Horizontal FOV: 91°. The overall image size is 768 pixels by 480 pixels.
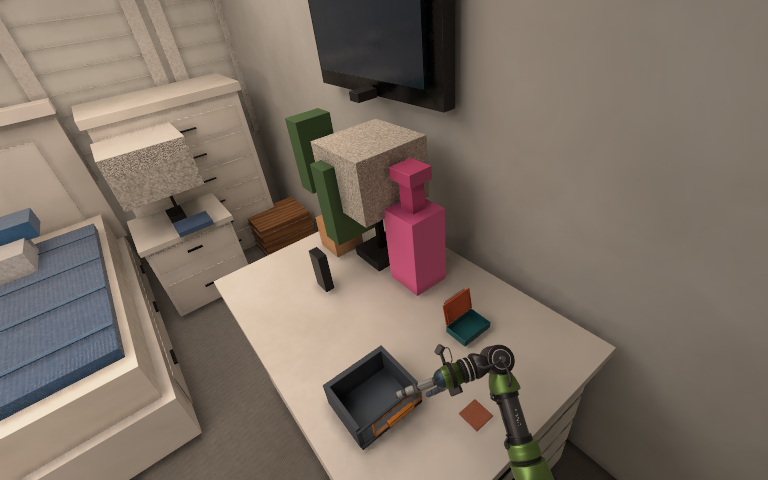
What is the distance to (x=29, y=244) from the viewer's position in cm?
234.1

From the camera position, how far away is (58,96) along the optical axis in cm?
258.5

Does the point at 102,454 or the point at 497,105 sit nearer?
the point at 497,105

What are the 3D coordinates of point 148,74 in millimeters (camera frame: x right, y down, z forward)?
(-1771, -1245, 2836)

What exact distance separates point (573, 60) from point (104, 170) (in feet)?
7.585

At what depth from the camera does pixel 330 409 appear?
1.153 meters

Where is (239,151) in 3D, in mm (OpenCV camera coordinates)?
(-1118, -684, 2916)

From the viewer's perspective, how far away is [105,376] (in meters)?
1.629

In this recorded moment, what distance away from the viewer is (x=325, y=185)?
4.626ft

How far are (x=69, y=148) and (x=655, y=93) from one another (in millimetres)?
3353

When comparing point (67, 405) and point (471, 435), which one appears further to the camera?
point (67, 405)

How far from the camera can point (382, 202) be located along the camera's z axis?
1400 mm

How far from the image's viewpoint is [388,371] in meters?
1.223

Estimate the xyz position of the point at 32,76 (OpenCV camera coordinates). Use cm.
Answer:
(-228.8, -106.4, 245.5)

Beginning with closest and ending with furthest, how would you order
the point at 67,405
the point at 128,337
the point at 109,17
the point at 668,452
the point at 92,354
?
the point at 668,452 < the point at 67,405 < the point at 92,354 < the point at 128,337 < the point at 109,17

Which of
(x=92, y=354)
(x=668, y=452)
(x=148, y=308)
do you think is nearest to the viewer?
(x=668, y=452)

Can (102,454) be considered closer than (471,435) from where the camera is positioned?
No

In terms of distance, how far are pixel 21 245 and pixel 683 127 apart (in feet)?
10.426

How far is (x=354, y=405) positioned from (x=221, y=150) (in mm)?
2346

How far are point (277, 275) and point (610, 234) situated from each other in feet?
4.316

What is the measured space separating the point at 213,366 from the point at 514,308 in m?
1.877

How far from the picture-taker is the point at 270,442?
1907mm

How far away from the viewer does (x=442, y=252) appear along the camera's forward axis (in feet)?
4.880
